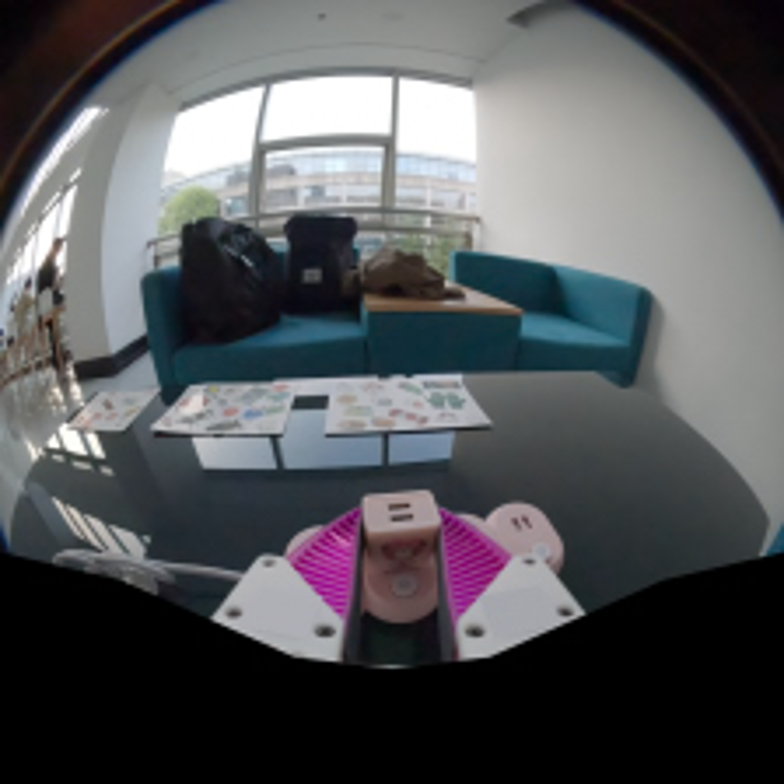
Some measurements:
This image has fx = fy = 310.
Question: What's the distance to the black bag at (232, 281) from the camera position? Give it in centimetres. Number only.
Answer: 76.0

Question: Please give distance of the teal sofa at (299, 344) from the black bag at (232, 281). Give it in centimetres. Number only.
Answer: 28.6

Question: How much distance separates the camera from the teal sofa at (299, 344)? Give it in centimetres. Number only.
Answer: 80.0

